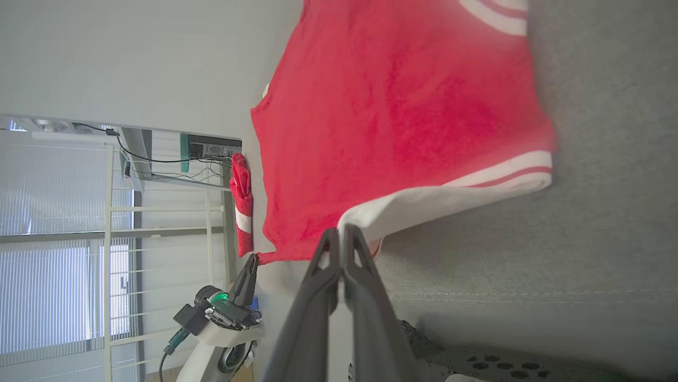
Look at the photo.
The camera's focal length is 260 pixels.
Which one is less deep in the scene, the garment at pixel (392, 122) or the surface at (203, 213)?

garment at pixel (392, 122)

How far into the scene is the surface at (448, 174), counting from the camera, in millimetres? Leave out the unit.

158

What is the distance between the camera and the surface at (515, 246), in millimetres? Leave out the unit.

136

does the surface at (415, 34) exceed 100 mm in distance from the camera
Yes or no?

Yes

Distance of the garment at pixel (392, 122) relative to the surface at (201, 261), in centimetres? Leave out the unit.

275.4

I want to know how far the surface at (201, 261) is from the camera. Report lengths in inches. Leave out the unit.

98.9

